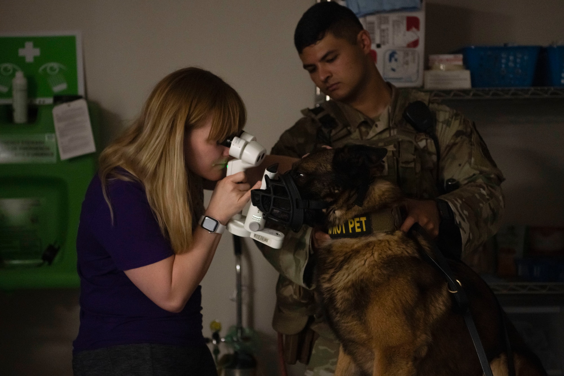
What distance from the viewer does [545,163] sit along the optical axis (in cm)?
250

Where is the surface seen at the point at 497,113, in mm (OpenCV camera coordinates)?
(1143, -396, 2504)

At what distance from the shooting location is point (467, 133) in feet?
5.31

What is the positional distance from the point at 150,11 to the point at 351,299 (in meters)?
1.80

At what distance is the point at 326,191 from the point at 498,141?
159 cm

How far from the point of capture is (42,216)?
7.25ft

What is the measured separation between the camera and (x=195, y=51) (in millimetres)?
2367

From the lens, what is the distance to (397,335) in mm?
1143

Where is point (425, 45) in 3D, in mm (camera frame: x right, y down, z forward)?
(747, -741, 2461)

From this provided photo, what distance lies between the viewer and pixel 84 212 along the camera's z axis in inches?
45.5

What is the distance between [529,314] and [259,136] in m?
1.61

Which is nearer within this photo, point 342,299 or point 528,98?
point 342,299

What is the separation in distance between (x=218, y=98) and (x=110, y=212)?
1.31 feet

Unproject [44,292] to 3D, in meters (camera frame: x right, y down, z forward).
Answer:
(-1.21, 0.53, 2.40)

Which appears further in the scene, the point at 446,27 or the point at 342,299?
the point at 446,27

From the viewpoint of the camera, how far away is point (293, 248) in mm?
1474

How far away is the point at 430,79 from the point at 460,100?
267 mm

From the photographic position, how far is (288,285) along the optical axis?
5.44 feet

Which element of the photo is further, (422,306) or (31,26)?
(31,26)

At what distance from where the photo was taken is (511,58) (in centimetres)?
216

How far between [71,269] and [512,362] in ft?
5.82
